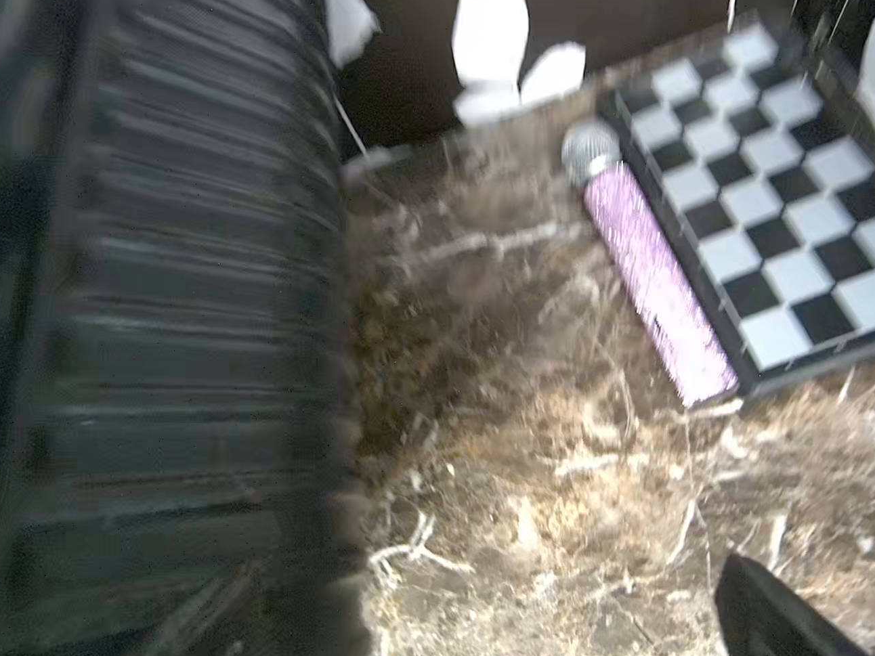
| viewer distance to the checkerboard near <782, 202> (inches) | 13 |
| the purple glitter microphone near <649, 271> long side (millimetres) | 233 |
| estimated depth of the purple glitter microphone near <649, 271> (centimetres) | 34 |
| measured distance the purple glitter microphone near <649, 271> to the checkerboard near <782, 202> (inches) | 4 |
